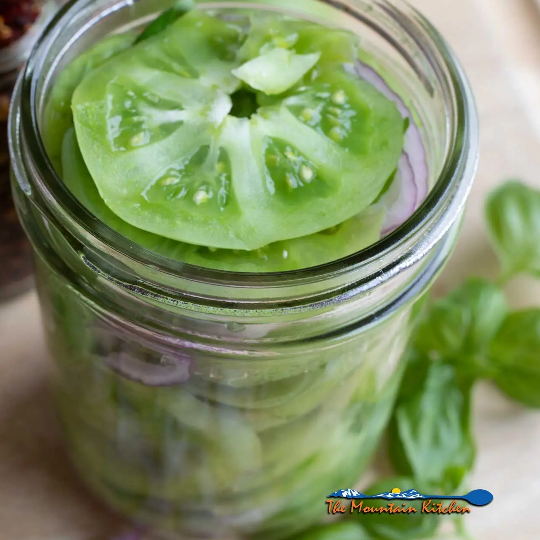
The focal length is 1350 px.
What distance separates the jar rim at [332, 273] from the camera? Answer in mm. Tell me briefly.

The depth is 232mm.

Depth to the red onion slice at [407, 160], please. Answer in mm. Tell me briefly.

Estimated at 264mm.

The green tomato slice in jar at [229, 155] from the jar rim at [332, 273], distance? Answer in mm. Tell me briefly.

Close to 33mm.

